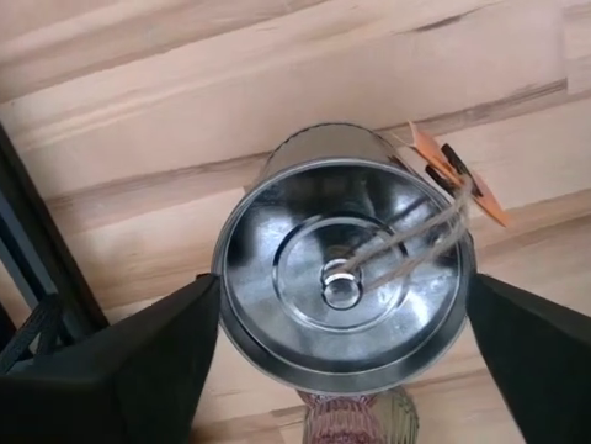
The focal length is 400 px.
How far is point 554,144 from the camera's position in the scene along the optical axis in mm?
180

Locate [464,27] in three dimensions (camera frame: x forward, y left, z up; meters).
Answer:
(0.167, -0.072, 0.083)

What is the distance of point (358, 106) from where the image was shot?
0.18 metres

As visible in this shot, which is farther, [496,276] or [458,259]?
[496,276]

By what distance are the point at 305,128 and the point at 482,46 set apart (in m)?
0.08

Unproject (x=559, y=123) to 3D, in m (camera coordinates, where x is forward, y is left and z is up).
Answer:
(0.177, -0.121, 0.045)

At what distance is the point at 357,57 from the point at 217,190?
0.297ft

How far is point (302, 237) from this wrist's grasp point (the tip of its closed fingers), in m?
0.02

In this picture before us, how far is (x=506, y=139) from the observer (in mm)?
181

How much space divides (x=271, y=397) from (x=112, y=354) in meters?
0.20

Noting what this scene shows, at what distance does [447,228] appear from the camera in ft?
0.34

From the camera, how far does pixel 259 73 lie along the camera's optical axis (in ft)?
0.59

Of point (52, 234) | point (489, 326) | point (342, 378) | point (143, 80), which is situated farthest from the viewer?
point (52, 234)

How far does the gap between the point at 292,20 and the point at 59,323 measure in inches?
7.28

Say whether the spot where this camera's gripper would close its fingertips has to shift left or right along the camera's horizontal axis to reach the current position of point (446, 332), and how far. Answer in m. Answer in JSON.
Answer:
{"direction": "right", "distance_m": 0.029}

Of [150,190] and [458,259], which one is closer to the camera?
[458,259]

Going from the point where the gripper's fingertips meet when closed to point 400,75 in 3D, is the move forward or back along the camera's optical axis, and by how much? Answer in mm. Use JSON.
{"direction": "forward", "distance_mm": 67}

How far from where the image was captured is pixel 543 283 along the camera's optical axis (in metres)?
0.20

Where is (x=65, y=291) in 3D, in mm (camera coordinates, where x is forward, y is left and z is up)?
(207, 117, -36)

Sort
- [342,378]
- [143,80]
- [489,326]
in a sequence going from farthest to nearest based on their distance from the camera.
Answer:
1. [143,80]
2. [342,378]
3. [489,326]

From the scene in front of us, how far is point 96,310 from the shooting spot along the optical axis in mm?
224

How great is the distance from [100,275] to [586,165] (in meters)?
0.25

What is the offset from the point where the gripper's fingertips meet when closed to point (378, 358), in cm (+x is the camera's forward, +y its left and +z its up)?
(1.1, -1.1, -2.1)

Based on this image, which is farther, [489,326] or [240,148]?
[240,148]

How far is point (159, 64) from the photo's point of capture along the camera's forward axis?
182 mm

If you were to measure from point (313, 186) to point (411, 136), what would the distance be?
9.6 centimetres

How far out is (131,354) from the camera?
64 millimetres
